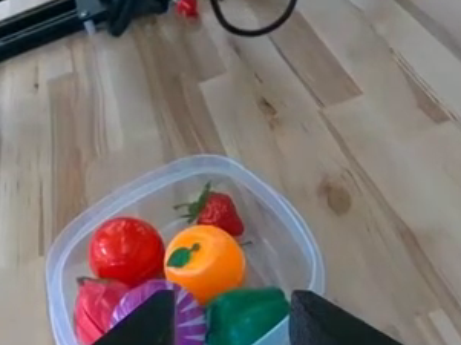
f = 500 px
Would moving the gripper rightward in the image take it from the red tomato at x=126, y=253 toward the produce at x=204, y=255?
yes
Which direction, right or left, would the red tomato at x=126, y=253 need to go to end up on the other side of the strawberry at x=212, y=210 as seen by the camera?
right
